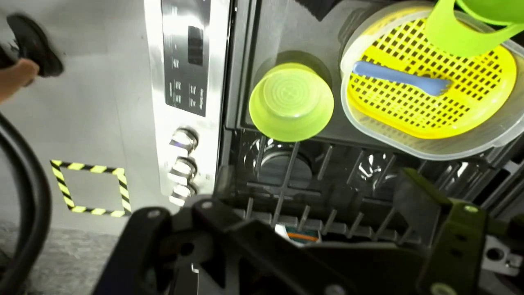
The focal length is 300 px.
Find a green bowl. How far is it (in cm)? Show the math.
Location: (292, 103)
Endpoints: (263, 77), (318, 132)
Size in the image = √((318 - 263)² + (132 - 77)²) = 78 px
Actual size ≈ 11.8 cm
Depth = focal length × actual size / size in the image = 300 × 11.8 / 78 = 45.4 cm
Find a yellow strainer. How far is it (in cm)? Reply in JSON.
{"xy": [430, 117], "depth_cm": 45.7}
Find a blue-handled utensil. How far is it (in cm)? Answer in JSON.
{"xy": [434, 86], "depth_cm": 40.4}
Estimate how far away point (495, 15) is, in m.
0.304
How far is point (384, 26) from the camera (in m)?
0.330
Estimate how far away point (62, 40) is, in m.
1.331
